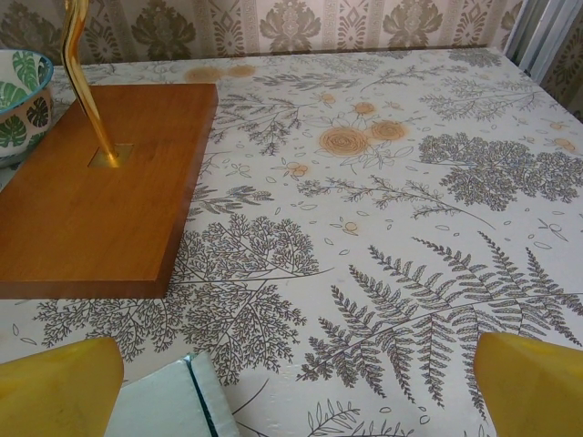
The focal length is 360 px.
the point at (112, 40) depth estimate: 0.394 metres
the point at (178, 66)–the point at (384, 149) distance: 0.251 metres
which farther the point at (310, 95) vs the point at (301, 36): the point at (301, 36)
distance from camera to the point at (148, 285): 0.186 metres
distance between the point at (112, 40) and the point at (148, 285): 0.338 metres
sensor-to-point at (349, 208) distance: 0.242 metres
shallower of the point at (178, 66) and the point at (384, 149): the point at (384, 149)
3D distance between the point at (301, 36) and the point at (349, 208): 0.266 metres
